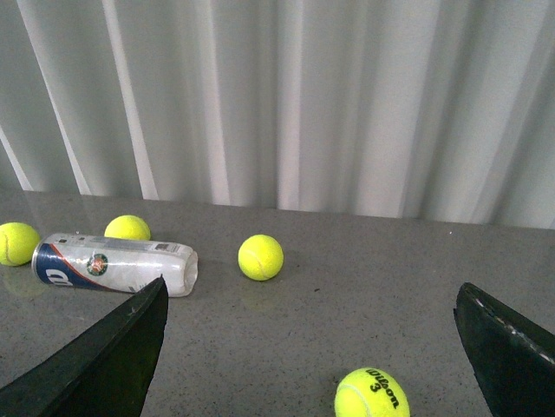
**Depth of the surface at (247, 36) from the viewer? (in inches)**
Roughly 22.7 inches from the viewpoint.

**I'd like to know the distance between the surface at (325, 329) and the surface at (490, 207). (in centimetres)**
It comes to 46.4 centimetres.

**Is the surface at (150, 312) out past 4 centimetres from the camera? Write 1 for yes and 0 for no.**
1

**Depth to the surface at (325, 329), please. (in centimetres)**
Approximately 45.0 centimetres.

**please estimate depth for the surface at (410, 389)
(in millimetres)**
Looks like 377 millimetres.

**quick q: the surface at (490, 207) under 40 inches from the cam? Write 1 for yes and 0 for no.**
1

